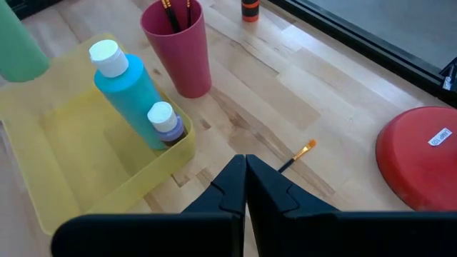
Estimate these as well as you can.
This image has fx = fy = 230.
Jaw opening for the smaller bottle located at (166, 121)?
Around 2.9 centimetres, I'd say.
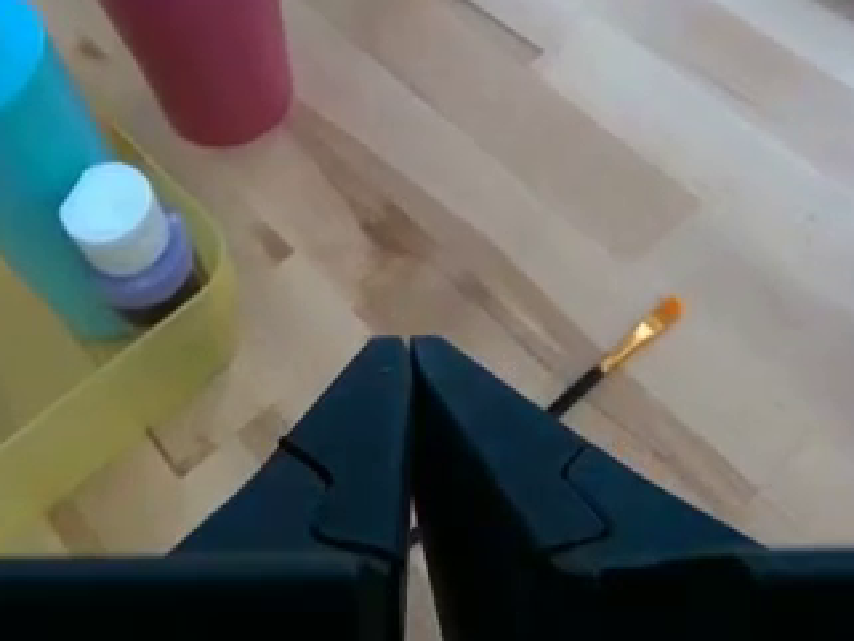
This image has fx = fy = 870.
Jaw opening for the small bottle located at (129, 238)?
Around 2.8 centimetres, I'd say.
